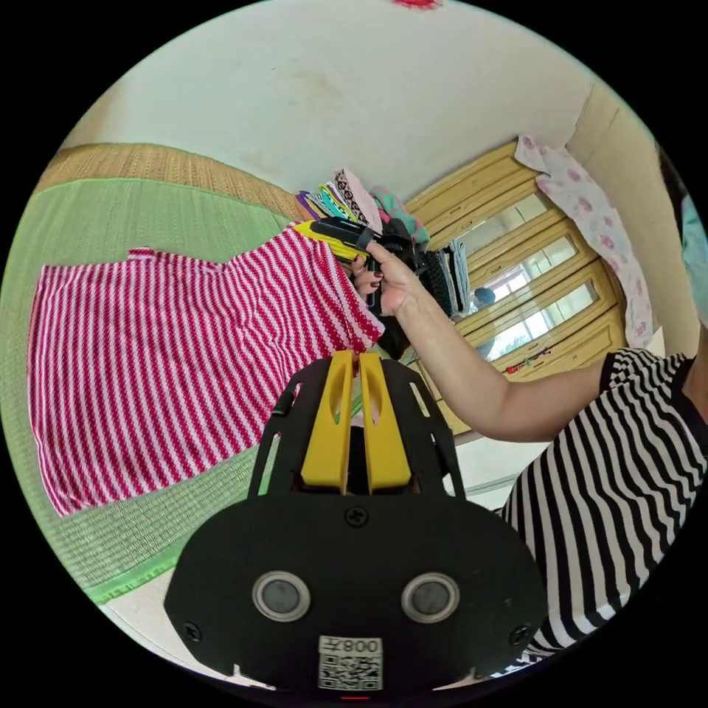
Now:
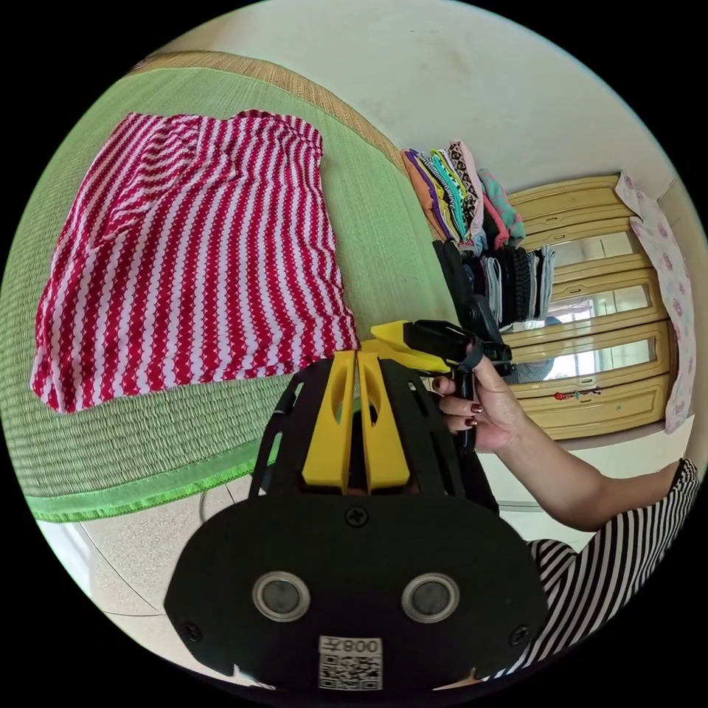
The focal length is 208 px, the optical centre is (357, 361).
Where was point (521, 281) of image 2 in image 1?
[436, 283]
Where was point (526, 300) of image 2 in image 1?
[446, 299]
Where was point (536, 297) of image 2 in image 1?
[455, 292]
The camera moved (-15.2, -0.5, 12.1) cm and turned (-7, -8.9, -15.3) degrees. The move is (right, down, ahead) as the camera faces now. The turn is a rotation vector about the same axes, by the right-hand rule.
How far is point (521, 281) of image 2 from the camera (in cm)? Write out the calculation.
Same point in image 1: (436, 283)
Lens distortion: too large to triangulate
Depth ≈ 94.9 cm
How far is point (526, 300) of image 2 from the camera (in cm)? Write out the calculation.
Same point in image 1: (446, 299)
Lens distortion: too large to triangulate
Depth ≈ 96.2 cm
